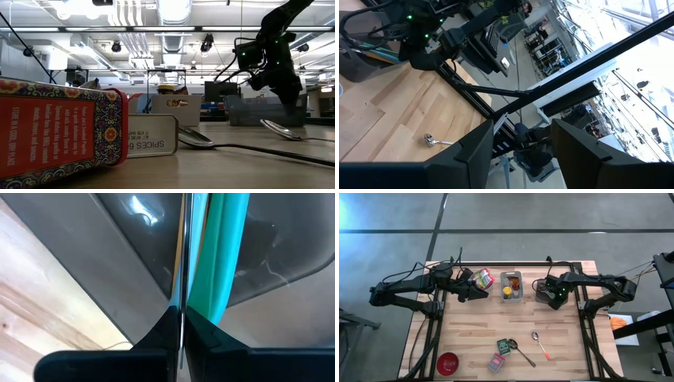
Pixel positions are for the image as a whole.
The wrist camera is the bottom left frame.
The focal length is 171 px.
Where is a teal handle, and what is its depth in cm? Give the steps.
Pixel: (223, 250)
Edge pixels: (201, 252), (237, 260)
Apparent span = √((237 − 201)² + (260 − 252)²) = 37 px
Actual span ≈ 2.3 cm
Distance from the camera = focal length × actual span / apparent span = 171 × 2.3 / 37 = 10.6 cm
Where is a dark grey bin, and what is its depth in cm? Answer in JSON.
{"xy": [120, 240], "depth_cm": 11.8}
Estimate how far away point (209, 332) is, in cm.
7.0
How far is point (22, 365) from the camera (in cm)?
18.2
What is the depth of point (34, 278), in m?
0.134
